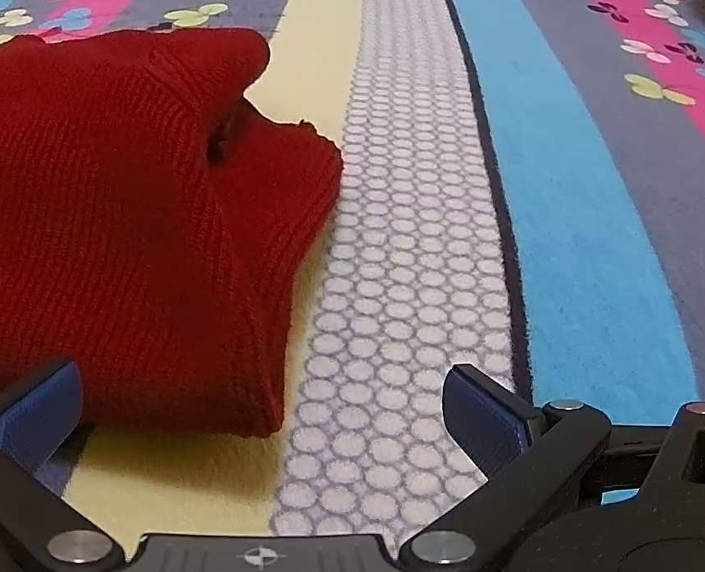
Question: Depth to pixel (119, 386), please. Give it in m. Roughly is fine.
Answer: 0.23 meters from the camera.

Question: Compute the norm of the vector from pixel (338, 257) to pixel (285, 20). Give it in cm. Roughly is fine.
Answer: Close to 39 centimeters.

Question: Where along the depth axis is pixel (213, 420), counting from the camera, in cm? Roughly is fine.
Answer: Its depth is about 23 centimeters.

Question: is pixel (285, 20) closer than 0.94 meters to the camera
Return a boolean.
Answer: true

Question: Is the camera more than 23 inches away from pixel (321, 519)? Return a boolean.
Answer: false

